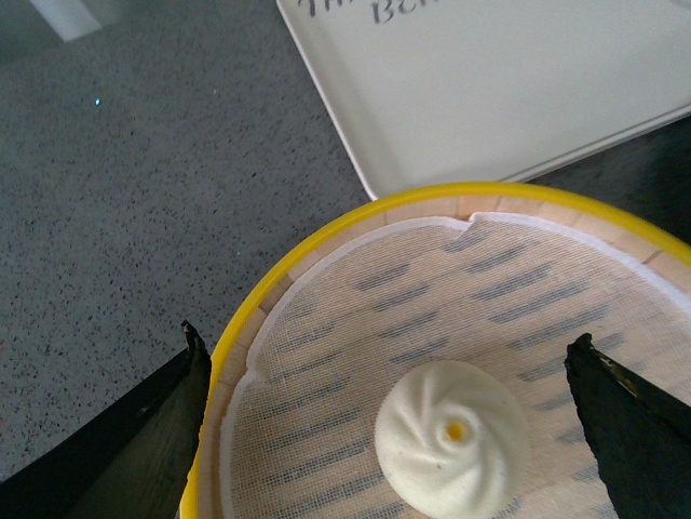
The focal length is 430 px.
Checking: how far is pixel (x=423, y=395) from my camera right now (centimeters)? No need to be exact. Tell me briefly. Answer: The depth of pixel (x=423, y=395) is 16 centimeters.
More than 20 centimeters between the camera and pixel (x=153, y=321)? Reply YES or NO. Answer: YES
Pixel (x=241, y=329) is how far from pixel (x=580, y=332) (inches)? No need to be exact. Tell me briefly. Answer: The real-world distance between pixel (x=580, y=332) and pixel (x=241, y=329) is approximately 6 inches.
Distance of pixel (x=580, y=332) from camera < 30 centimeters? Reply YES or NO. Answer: YES
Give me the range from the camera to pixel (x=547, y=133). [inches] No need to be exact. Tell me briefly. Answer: The camera is separated from pixel (x=547, y=133) by 11 inches.
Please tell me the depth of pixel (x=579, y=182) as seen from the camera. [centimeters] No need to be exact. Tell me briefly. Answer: The distance from the camera to pixel (x=579, y=182) is 25 centimeters.
